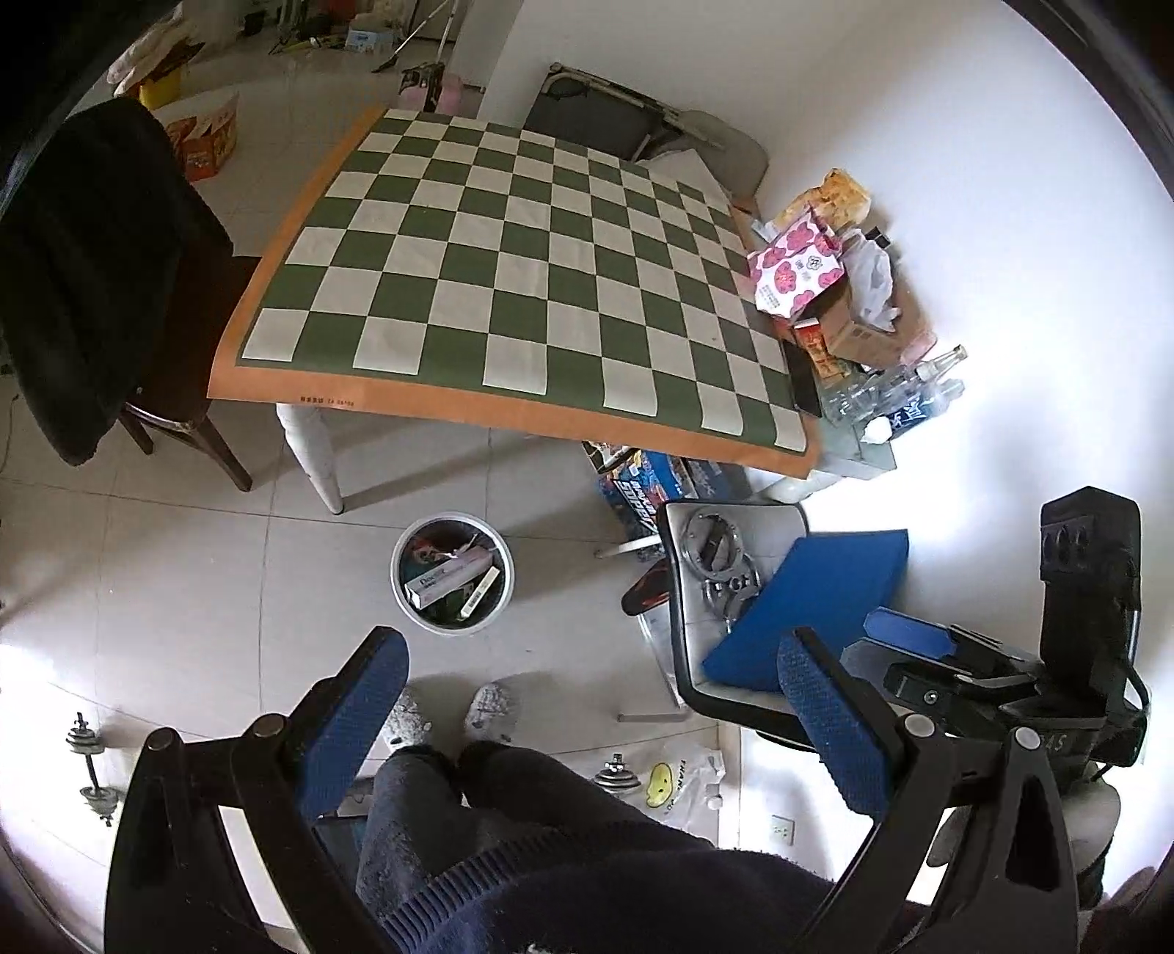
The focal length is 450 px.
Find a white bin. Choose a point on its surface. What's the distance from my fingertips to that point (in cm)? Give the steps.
Where the fingertips would meet: at (590, 617), depth ~ 13.1 cm
White bin: at (412, 610), depth ~ 80.1 cm
Forward = object depth - fingertip depth = 80.1 - 13.1 = 67.0 cm
Right of the fingertips ~ -34.5 cm
Down from the fingertips ~ 17.7 cm
Total distance = sqrt(forward**2 + right**2 + down**2) = sqrt(67.0**2 + (-34.5)**2 + 17.7**2) = 77.4 cm
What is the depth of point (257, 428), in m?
0.985
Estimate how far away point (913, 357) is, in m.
0.748
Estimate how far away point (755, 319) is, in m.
0.762
